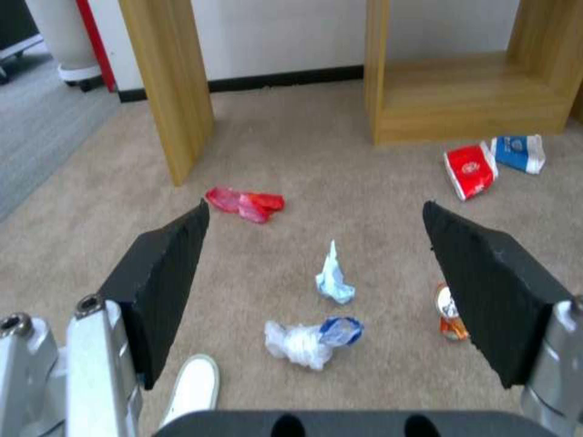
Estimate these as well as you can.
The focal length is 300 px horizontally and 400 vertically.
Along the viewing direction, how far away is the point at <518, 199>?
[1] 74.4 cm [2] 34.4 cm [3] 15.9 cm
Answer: [1]
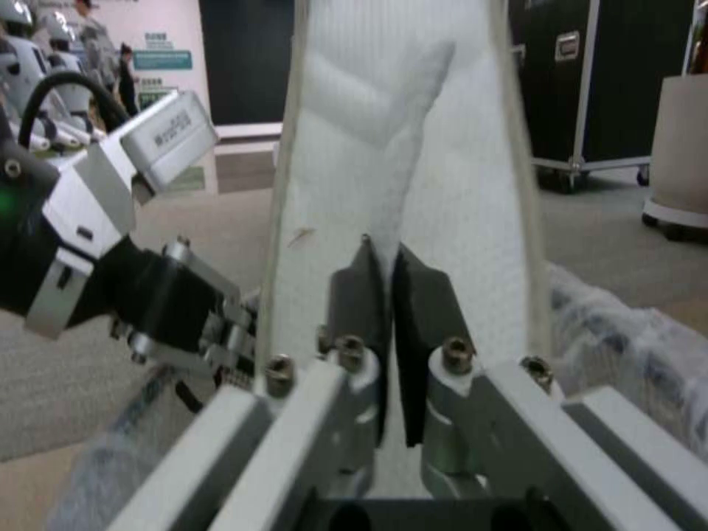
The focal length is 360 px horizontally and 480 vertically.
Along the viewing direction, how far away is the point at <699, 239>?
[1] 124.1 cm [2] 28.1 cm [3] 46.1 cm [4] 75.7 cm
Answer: [1]
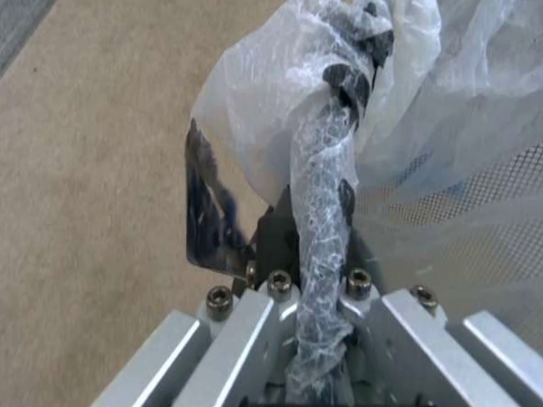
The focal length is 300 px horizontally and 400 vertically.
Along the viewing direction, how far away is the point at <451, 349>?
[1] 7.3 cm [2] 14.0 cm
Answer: [1]
